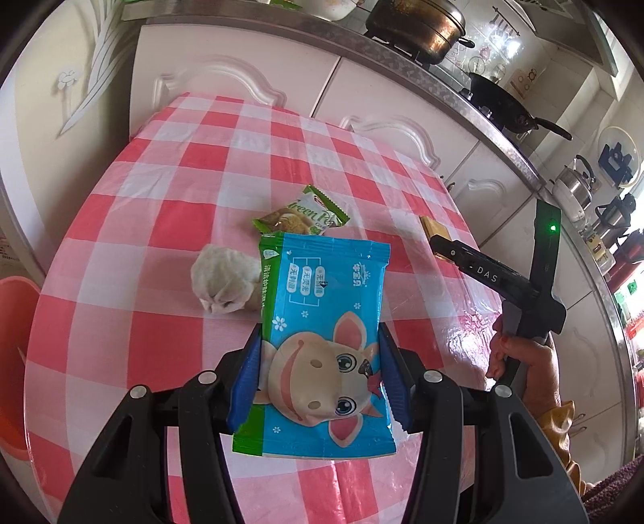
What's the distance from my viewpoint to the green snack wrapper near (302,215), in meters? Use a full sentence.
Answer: From the lens, the green snack wrapper near (302,215) is about 0.220 m away.
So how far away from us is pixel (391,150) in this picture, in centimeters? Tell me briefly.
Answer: From the lens, pixel (391,150) is about 49.5 cm away.
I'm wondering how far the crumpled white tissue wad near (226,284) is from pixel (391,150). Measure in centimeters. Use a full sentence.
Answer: Taking depth into account, pixel (391,150) and the crumpled white tissue wad near (226,284) are 48.9 cm apart.
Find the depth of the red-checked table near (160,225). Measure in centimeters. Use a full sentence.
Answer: From the viewpoint of this photo, the red-checked table near (160,225) is 18.1 cm away.
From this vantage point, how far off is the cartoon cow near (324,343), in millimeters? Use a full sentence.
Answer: The cartoon cow near (324,343) is at a depth of 108 mm.
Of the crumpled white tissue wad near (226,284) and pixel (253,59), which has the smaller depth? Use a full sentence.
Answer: Measured from the camera, the closer of the crumpled white tissue wad near (226,284) and pixel (253,59) is the crumpled white tissue wad near (226,284).
